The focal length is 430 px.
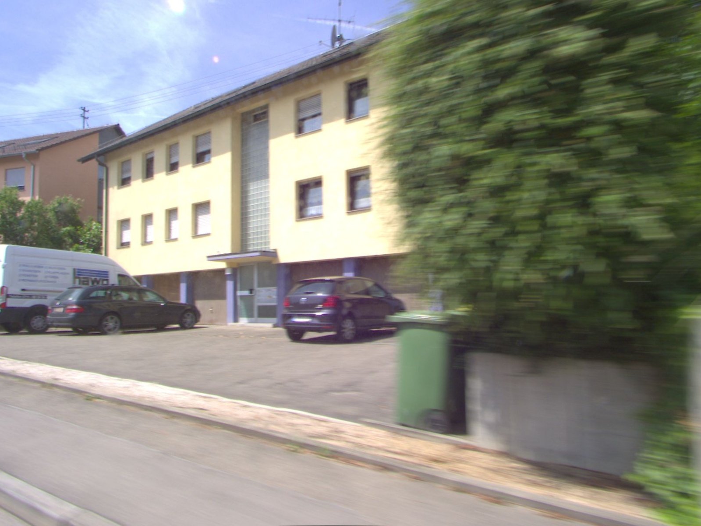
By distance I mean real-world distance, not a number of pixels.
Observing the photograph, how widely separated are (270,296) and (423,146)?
12.8 metres

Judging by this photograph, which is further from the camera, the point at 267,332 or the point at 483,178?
the point at 267,332

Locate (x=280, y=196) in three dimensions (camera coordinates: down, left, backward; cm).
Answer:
(-223, 244, -1488)

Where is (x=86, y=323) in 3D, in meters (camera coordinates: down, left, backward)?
(1.68, 7.65, -12.10)

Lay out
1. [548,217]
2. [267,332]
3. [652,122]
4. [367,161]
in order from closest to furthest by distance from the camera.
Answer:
[652,122] < [548,217] < [367,161] < [267,332]

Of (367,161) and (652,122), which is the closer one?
(652,122)

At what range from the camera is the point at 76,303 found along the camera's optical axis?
12.1 metres

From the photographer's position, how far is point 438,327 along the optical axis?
10.6 feet

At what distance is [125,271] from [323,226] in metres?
8.10

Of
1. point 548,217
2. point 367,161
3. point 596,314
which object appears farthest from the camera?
point 367,161

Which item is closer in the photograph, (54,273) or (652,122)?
(652,122)

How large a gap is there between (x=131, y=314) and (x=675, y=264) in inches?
541

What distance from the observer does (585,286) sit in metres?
2.89

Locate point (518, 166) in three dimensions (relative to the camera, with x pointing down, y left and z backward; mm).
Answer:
(-550, -995, -2611)

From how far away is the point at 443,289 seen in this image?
2.90 metres

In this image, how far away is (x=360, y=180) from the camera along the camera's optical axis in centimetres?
1376

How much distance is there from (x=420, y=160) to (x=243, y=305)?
1415cm

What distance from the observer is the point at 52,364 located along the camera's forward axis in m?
6.93

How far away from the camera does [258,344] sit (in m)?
9.36

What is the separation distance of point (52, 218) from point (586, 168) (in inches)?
955

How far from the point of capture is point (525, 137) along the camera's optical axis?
2.64m

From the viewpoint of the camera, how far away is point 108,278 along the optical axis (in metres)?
15.3

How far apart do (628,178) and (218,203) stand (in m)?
15.7
